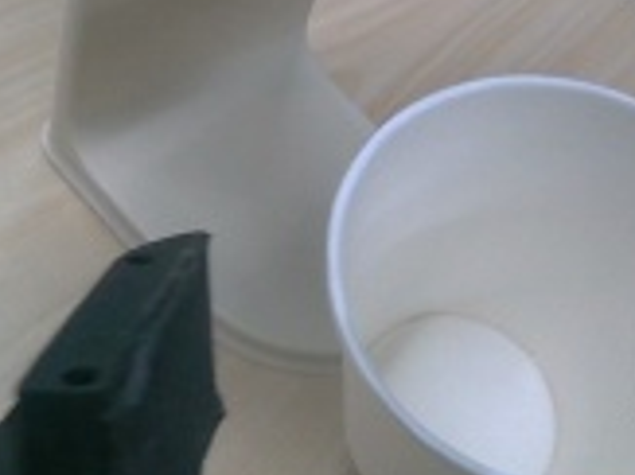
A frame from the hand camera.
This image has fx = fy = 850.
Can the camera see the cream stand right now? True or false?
true
